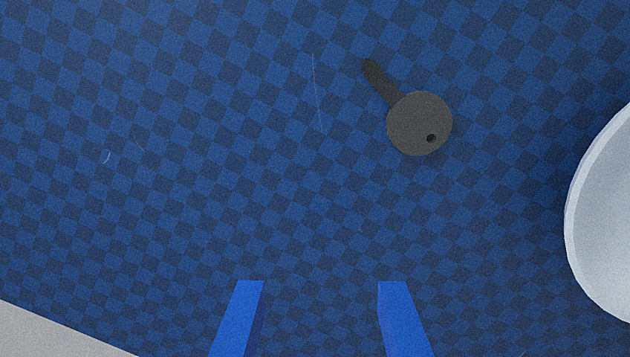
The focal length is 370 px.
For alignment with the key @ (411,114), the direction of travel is right.
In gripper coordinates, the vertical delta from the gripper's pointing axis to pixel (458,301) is 3.5 centimeters down.
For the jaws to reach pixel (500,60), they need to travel 7.0 centimeters right, 7.8 centimeters up and 4.2 centimeters forward.
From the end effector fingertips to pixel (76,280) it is 13.8 centimeters.
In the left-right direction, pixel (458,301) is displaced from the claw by 6.8 centimeters right.
